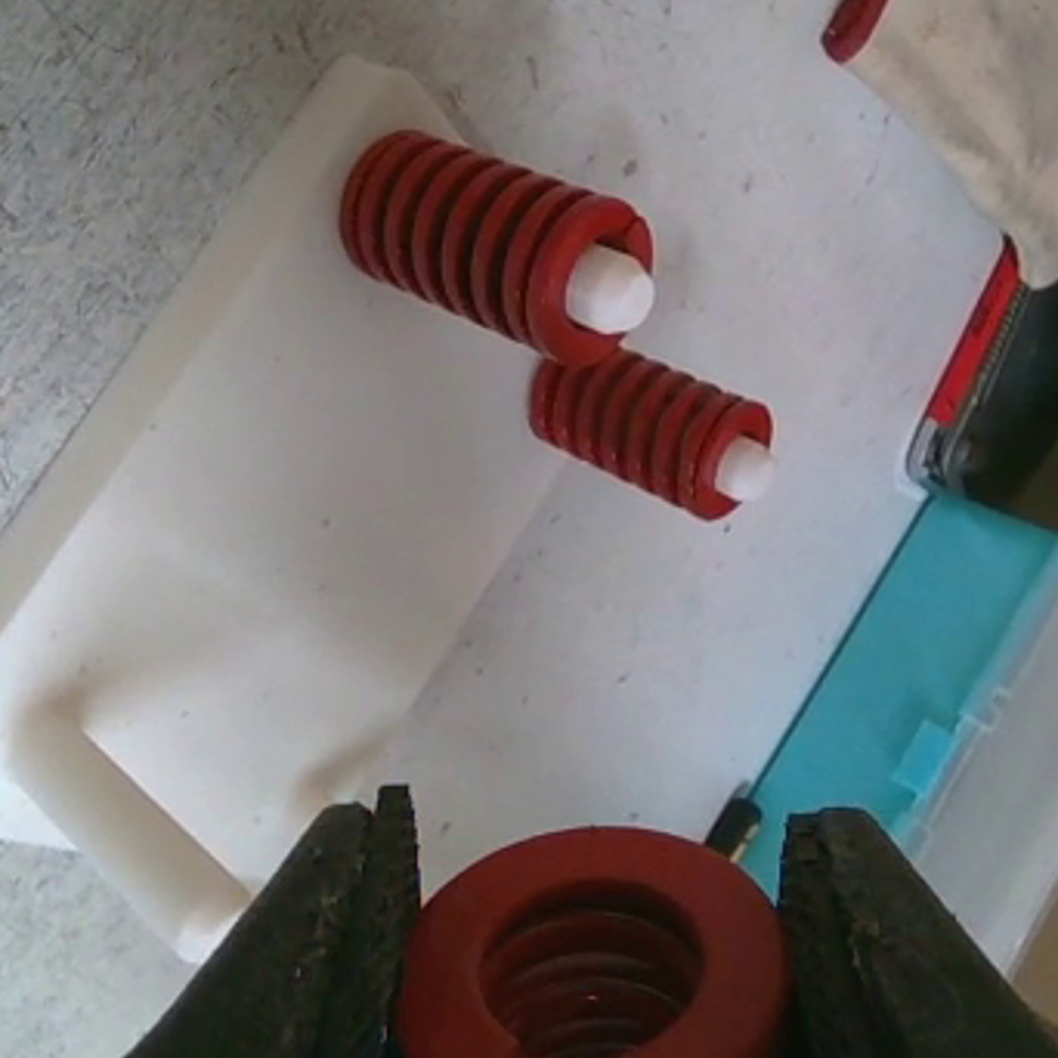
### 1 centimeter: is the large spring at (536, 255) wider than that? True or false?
True.

